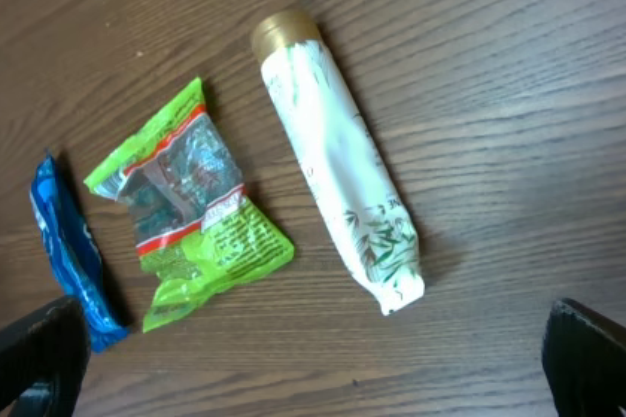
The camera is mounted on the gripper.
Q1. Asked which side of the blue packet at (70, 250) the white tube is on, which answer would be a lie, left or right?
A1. left

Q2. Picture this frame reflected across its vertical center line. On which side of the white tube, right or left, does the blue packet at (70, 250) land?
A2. right

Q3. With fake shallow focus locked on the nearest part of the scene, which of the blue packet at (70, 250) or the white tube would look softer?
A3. the blue packet

